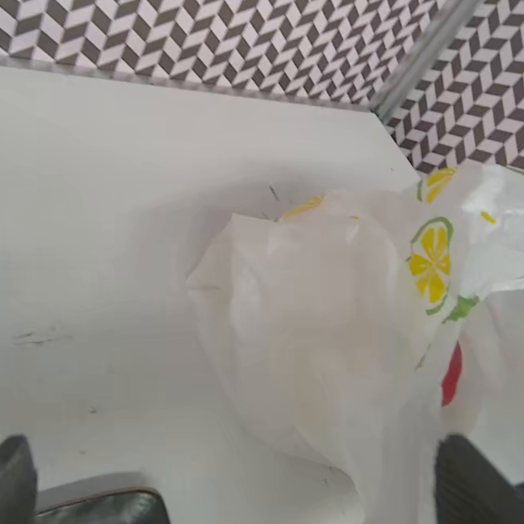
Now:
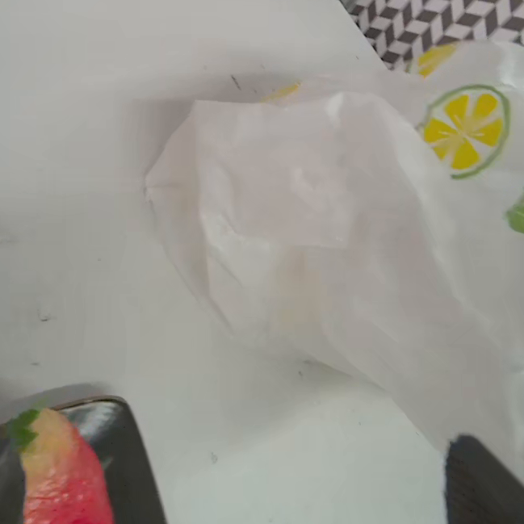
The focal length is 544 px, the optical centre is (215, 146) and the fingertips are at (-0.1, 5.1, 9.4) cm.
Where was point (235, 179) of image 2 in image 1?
[263, 287]
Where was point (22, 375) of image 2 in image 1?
[71, 461]
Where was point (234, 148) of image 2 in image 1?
[264, 259]
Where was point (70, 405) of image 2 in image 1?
[111, 493]
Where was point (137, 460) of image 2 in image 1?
out of view
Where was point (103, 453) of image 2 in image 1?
out of view
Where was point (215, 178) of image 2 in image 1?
[246, 285]
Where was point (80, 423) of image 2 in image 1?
[119, 511]
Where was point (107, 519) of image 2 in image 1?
out of view
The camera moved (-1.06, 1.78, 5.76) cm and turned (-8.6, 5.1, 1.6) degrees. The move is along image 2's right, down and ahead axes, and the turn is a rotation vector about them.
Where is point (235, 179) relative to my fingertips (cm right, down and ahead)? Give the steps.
Same point in image 1: (263, 287)
Lens distortion: small, but non-square pixels can throw off triangulation
Depth by eye ≈ 35.6 cm
Right of the camera ≈ 1.3 cm
Down from the camera ≈ 2.0 cm
From the fingertips = (right, down, depth) - fingertips = (1.3, 2.0, 35.6) - (-0.1, 5.1, 9.4) = (1.4, -3.1, 26.2) cm
Between the fingers? no
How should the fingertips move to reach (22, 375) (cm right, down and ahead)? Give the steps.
Same point in image 1: (71, 461)
Lens distortion: small, but non-square pixels can throw off triangulation
Depth by eye ≈ 30.3 cm
Right of the camera ≈ -10.9 cm
Down from the camera ≈ 12.0 cm
From the fingertips = (right, down, depth) - fingertips = (-10.9, 12.0, 30.3) - (-0.1, 5.1, 9.4) = (-10.8, 6.9, 20.9) cm
Between the fingers? no
